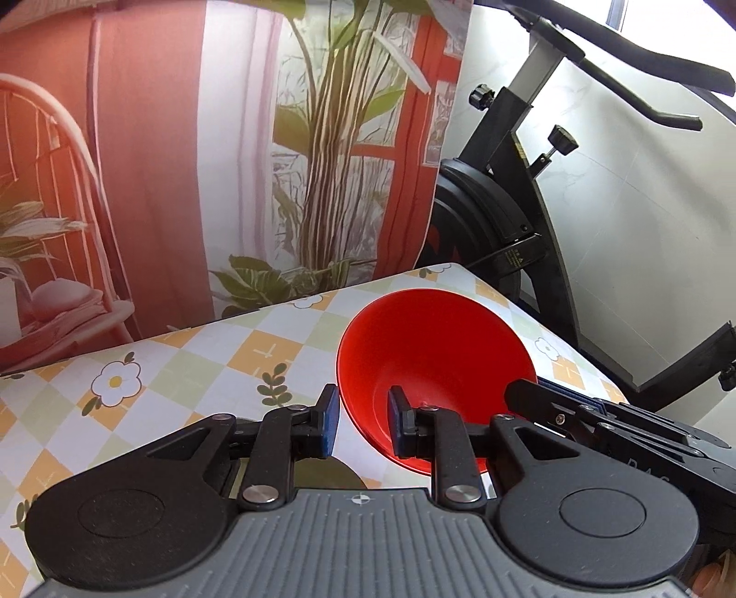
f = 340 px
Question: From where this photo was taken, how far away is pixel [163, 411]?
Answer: 10.0 inches

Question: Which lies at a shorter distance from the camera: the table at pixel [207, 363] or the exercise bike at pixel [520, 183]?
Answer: The table

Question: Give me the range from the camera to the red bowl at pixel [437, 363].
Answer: 8.2 inches

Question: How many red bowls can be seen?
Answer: Just one.

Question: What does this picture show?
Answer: A black gripper reaches toward a tilted red bowl over a checked, flowery table covering, with a printed backdrop and an exercise bike behind.

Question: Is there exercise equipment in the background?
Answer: Yes, there is.

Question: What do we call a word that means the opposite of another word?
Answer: It is called an antonym.

